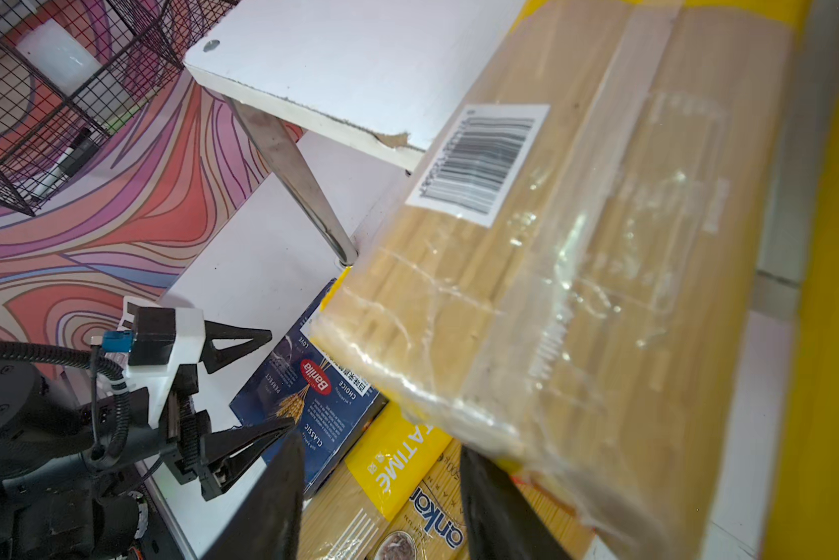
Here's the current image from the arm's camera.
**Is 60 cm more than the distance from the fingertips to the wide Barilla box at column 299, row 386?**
yes

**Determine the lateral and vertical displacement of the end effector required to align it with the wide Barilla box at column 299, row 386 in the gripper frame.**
left: 9.7 cm; down: 21.9 cm

